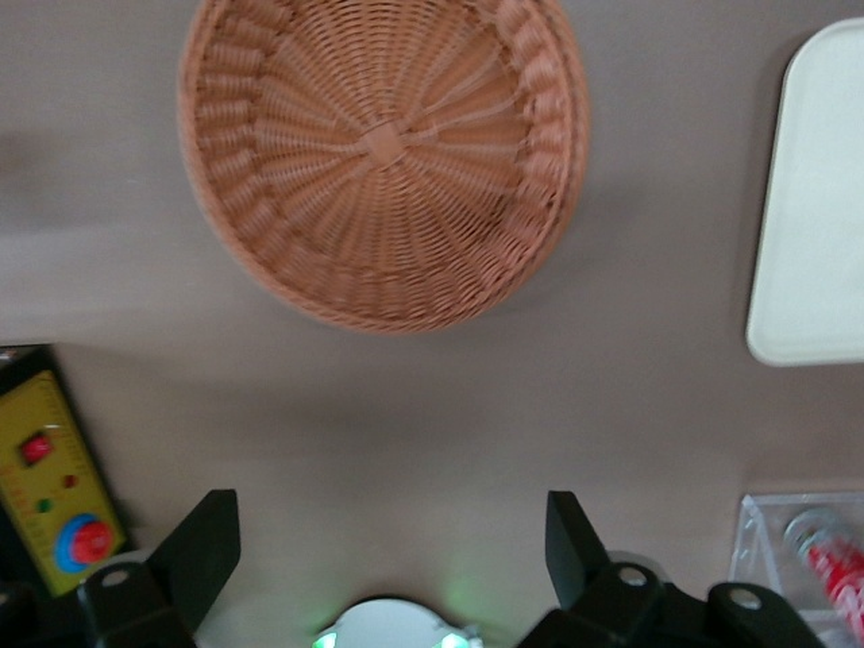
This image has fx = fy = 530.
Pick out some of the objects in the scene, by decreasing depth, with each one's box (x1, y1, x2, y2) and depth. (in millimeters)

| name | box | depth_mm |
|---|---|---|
| clear plastic container | [729, 493, 864, 648] | 560 |
| yellow black control box | [0, 346, 128, 595] | 525 |
| white plastic tray | [747, 19, 864, 366] | 447 |
| round wicker basket | [180, 0, 589, 332] | 424 |

